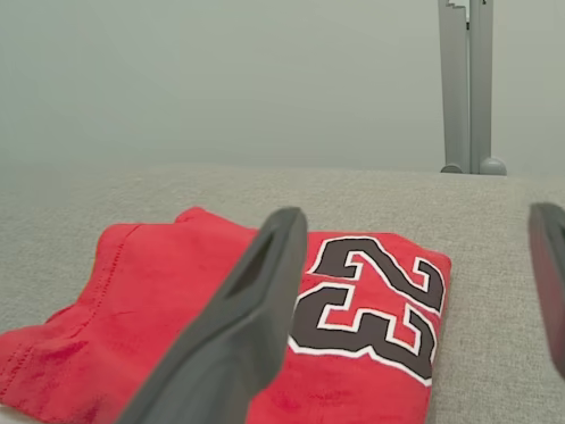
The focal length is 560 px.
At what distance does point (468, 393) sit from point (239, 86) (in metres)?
0.725

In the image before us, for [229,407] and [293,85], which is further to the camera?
[293,85]

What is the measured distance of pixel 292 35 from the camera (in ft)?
2.735

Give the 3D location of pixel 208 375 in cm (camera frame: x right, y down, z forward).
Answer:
(-0.9, 2.2, 7.8)

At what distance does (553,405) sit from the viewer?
0.251 meters

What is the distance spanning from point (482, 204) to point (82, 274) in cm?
30.4

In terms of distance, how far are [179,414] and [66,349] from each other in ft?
0.825

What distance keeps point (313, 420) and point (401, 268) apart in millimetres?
102

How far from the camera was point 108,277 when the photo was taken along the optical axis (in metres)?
0.359

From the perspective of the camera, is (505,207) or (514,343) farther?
(505,207)

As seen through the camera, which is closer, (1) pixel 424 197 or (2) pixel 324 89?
(1) pixel 424 197

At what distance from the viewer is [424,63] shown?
771 mm

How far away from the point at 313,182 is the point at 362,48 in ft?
1.167

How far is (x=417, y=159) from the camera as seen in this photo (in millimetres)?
845

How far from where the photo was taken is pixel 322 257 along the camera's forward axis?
32.0 centimetres

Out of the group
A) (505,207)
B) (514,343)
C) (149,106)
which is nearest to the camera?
(514,343)

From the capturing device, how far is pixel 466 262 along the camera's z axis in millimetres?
360

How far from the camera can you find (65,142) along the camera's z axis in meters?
1.124

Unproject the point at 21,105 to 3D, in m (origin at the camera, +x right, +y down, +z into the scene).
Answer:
(-0.473, -0.198, 1.122)

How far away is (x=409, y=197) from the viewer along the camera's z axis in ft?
1.528

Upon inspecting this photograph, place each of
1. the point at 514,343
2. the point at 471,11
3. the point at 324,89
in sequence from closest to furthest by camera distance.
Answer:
1. the point at 514,343
2. the point at 471,11
3. the point at 324,89

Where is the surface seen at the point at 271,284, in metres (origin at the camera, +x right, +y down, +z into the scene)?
(-0.002, 0.012, 0.092)

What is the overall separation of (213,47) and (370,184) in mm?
495
